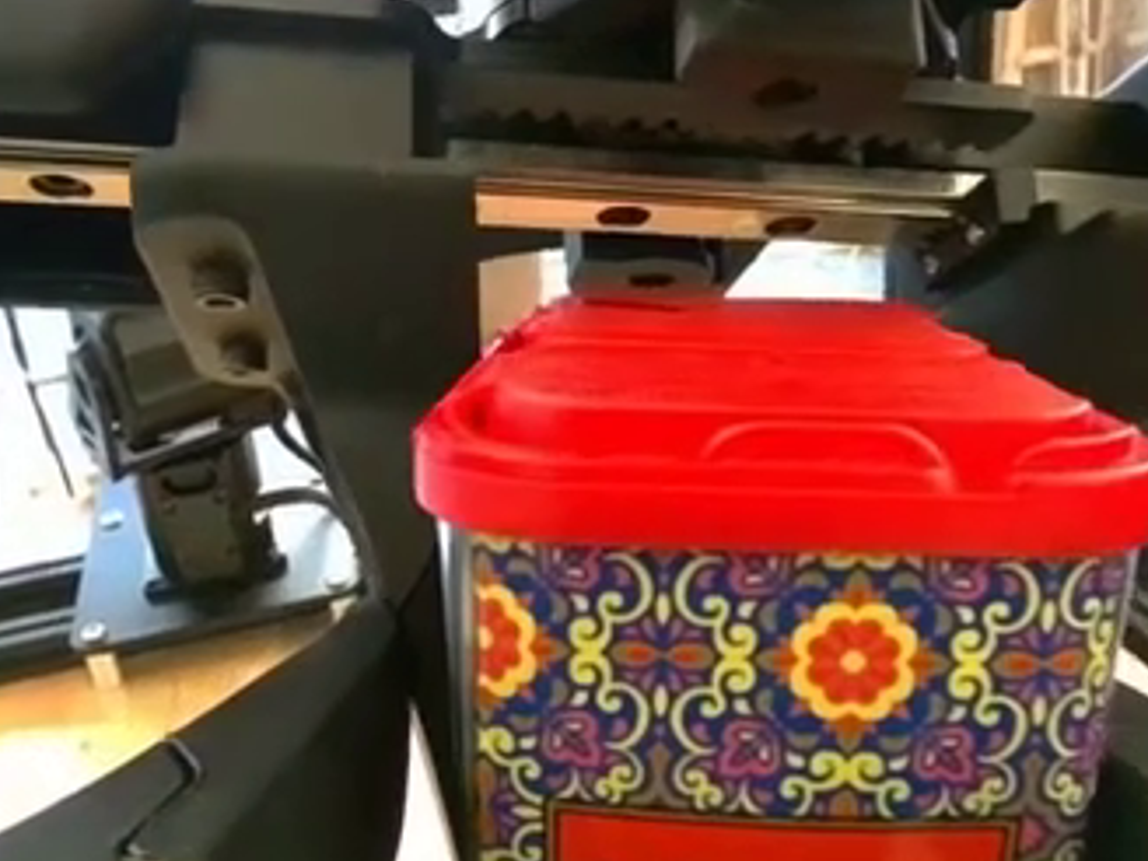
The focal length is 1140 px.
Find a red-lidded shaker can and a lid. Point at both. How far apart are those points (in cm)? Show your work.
Red-lidded shaker can: at (796, 519), depth ≈ 6.6 cm
Lid: at (701, 425), depth ≈ 6.9 cm
Difference in the image plane ≈ 0.7 cm
Depth difference = 6.9 - 6.6 = 0.3 cm
Distance = √(difference in the image plane² + depth difference²) = √(0.7² + 0.3²) = 0.8 cm
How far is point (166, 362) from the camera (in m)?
0.454
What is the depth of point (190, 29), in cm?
10.3
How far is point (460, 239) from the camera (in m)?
0.103
